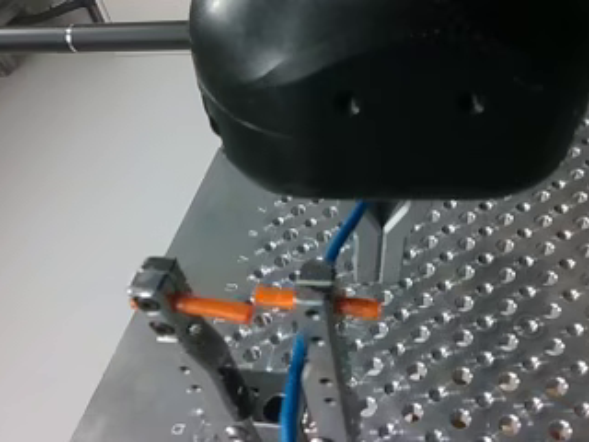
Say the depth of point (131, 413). 26.7 cm
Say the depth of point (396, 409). 24.2 cm
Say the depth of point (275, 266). 31.5 cm
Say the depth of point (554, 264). 28.1 cm
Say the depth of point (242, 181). 37.3 cm
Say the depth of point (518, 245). 29.3 cm
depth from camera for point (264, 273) 31.6 cm
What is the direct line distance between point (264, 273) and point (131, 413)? 9.8 cm
